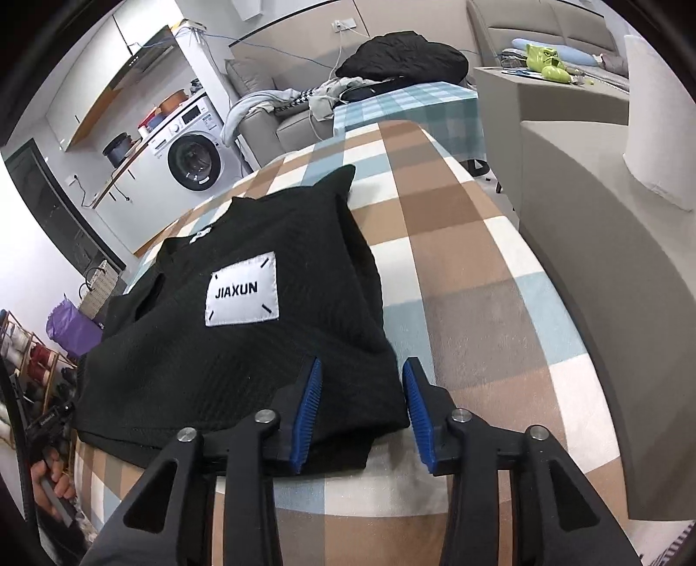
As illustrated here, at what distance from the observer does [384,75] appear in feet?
3.796

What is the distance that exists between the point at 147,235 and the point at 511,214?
3.004m

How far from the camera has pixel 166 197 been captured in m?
1.753

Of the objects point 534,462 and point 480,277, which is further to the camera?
point 480,277

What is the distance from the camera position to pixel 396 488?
10.4cm

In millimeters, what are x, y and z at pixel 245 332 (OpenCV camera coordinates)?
(-80, 22, 173)

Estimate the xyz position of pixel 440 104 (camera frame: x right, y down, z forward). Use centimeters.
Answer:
(28.4, -68.9, 70.9)

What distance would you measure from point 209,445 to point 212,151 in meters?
2.072

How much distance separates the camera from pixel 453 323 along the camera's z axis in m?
0.146

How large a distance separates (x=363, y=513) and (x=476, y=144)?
108.4cm

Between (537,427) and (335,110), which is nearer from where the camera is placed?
(537,427)

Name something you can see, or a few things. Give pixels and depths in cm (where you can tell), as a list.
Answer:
- white label (242,290)
- checked blanket (457,244): 18.0 cm

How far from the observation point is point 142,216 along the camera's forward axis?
184.6 cm

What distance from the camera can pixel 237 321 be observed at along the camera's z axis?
179 millimetres

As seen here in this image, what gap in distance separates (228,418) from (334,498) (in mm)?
84

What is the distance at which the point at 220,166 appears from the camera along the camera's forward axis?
63.23 inches

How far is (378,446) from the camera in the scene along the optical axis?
12.1 centimetres

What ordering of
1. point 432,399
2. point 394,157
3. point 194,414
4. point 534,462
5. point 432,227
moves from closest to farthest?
point 534,462
point 432,399
point 194,414
point 432,227
point 394,157
